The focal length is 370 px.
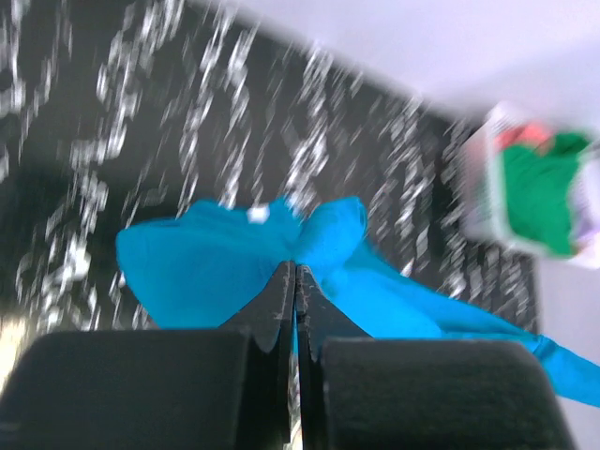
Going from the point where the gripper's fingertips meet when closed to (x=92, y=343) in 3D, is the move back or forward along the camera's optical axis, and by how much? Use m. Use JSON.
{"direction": "back", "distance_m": 0.116}

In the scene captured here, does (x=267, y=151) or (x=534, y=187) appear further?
(x=534, y=187)

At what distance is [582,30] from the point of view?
53.0cm

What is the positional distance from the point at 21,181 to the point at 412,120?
0.63 m

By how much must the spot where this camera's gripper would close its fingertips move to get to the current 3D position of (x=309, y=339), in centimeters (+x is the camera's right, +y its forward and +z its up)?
(0.4, -7.3, -0.4)

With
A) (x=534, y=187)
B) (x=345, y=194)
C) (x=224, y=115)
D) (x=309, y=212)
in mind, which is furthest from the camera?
(x=534, y=187)

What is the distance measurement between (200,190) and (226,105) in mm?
136

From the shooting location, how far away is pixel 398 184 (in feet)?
2.15

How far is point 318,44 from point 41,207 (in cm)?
47.2

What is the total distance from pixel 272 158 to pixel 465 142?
18.15 inches

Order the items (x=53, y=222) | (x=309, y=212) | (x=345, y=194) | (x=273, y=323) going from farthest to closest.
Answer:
(x=345, y=194) → (x=309, y=212) → (x=53, y=222) → (x=273, y=323)

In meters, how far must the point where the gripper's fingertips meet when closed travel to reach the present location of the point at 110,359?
0.12

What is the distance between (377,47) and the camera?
600 millimetres

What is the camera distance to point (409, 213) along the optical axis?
0.65 m

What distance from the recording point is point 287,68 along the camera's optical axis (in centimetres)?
58.8

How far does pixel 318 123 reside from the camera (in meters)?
0.59

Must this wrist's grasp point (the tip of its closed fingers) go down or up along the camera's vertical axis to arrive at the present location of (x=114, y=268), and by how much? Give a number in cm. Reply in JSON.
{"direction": "down", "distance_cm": 2.7}

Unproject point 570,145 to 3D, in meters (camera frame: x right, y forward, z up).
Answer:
(0.547, 0.734, 0.168)

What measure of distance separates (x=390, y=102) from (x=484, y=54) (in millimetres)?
169

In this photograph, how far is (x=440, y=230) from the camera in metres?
0.68

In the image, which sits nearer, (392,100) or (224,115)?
(224,115)

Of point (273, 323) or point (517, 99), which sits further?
point (517, 99)

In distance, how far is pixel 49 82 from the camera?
1.378 ft

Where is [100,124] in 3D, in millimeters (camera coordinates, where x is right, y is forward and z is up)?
(-242, 437, 126)

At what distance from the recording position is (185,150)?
0.48 m

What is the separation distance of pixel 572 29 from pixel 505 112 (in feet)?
0.55

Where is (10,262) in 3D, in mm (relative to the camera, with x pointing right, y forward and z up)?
(-298, 370, -34)
